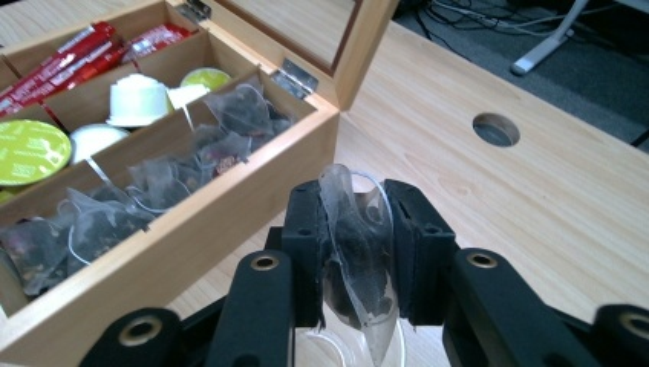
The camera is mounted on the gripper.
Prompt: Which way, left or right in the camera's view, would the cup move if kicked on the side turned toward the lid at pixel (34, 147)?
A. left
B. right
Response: B

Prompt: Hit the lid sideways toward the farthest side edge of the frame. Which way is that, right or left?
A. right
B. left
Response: A

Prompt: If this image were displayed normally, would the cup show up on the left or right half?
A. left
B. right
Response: A

